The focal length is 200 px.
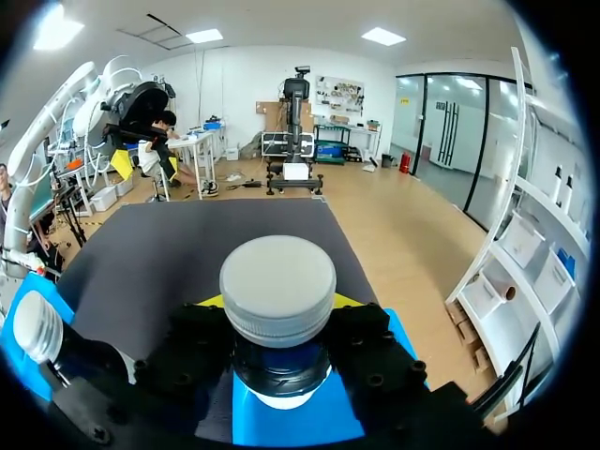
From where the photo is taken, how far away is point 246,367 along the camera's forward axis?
79 millimetres

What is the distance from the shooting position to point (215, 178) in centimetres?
278.9

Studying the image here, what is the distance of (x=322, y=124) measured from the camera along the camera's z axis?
361.4cm

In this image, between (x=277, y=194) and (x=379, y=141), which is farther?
(x=379, y=141)

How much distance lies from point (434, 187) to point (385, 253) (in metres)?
2.526

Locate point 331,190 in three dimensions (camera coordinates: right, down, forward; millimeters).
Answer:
(560, -368, 2539)

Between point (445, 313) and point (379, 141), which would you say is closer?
point (445, 313)

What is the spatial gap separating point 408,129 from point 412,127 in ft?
0.541

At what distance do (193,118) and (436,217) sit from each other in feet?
15.084

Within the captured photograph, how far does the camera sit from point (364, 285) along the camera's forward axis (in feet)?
1.004

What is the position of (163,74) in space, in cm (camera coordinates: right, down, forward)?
(-268.5, -310.9, 275.3)

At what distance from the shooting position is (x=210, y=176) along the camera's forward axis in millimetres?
2669

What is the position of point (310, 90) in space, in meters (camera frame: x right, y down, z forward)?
(0.451, -2.613, 3.405)

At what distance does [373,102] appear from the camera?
3.562 m

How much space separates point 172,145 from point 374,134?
3.921m

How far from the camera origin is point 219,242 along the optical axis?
15.38 inches

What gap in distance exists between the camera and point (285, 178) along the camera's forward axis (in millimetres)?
2324

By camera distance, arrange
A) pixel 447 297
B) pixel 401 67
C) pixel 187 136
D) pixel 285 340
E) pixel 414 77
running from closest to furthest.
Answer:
pixel 285 340 → pixel 447 297 → pixel 187 136 → pixel 414 77 → pixel 401 67

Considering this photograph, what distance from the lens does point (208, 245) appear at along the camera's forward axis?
380mm

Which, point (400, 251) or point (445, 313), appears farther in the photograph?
point (400, 251)

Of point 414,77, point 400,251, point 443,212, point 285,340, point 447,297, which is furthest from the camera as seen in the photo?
point 414,77

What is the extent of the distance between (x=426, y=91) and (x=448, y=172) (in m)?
1.669

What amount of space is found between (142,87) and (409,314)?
1523 mm
